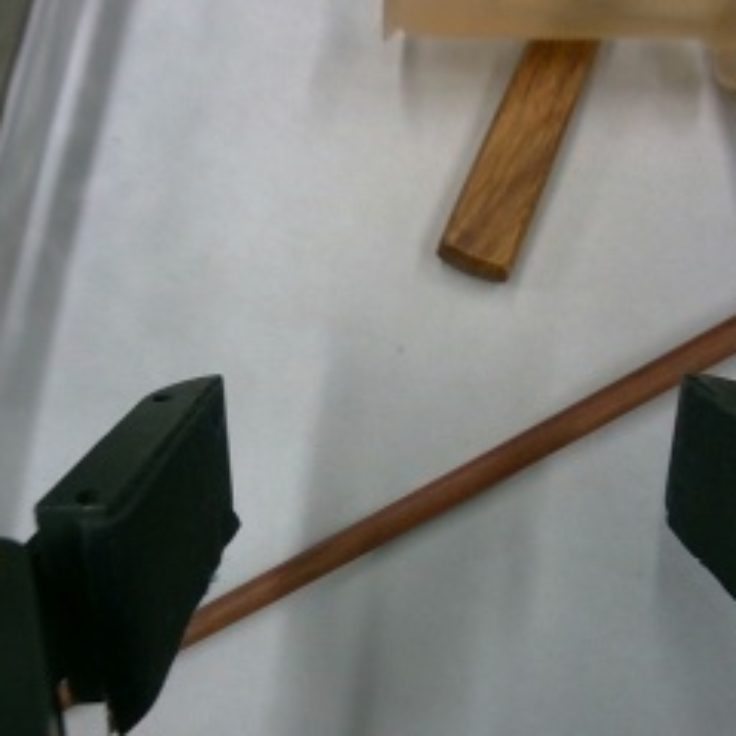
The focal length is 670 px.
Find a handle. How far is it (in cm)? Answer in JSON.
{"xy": [483, 240], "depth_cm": 13.4}
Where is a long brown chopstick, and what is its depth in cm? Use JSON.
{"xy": [458, 486], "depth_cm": 13.5}
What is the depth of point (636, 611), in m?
0.13
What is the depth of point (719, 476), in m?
0.09
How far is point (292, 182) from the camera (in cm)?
14.9
